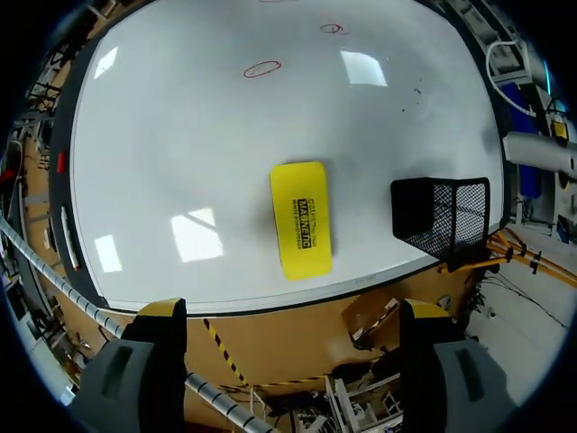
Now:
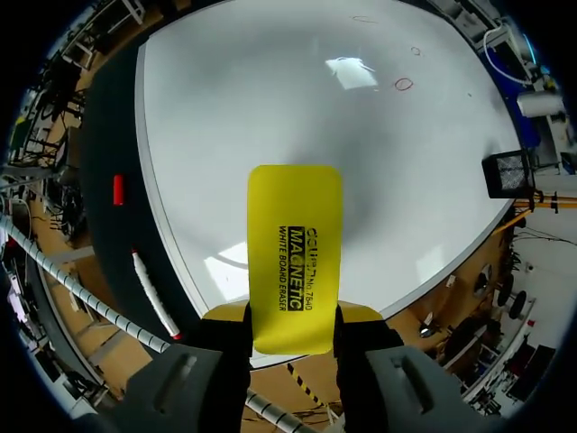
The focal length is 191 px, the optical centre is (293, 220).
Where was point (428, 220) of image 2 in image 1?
[229, 236]
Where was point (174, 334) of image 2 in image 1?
[75, 266]
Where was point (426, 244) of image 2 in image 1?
[225, 261]
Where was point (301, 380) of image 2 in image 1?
[227, 354]
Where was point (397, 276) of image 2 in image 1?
[187, 279]
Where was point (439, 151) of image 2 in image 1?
[277, 153]
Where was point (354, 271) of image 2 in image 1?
[149, 257]
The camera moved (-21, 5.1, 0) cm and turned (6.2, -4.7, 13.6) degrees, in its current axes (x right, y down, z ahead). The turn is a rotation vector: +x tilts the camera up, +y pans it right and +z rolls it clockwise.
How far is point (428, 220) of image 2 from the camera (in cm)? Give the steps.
Same point in image 1: (229, 236)
Lens distortion: too large to triangulate
Estimated depth ≈ 19.2 cm
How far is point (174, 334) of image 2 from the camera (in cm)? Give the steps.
Same point in image 1: (75, 266)
Lens distortion: too large to triangulate
Estimated depth ≈ 17.7 cm
